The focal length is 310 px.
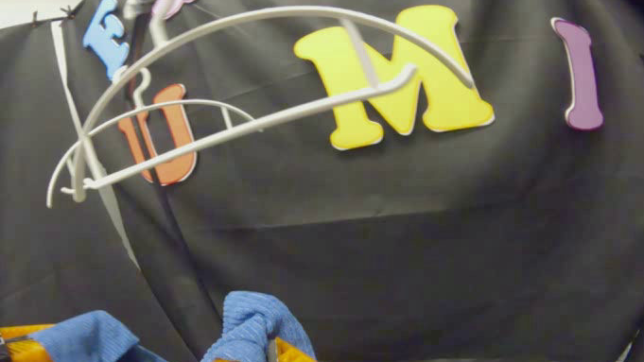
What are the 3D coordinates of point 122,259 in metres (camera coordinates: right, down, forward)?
(-0.709, 0.305, 0.872)

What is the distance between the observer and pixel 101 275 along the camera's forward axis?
83.5cm

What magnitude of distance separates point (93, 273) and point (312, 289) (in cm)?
82.2

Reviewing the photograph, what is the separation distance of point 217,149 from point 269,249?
31.8 cm

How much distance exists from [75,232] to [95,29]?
90.6cm

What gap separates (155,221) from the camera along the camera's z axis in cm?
85.1

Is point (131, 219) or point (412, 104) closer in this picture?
point (412, 104)

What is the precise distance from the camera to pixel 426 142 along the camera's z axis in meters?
0.587

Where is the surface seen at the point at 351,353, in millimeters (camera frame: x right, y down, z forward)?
(118, 589, 790)

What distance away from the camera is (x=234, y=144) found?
71.2 centimetres

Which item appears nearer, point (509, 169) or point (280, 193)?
point (509, 169)

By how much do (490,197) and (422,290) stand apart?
12.02 inches

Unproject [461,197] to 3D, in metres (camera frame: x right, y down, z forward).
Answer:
(0.296, 0.028, 0.592)

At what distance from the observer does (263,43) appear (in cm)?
63.8

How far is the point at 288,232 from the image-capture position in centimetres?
71.7

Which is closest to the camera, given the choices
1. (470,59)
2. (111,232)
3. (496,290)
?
(470,59)

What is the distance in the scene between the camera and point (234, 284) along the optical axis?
80.3cm

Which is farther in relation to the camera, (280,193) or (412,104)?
(280,193)

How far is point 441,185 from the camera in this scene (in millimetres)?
598

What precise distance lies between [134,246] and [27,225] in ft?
1.507

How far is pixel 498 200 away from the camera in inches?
22.56

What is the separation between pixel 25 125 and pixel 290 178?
1.098 meters

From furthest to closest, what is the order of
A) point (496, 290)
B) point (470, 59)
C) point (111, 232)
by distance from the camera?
point (111, 232) > point (496, 290) > point (470, 59)
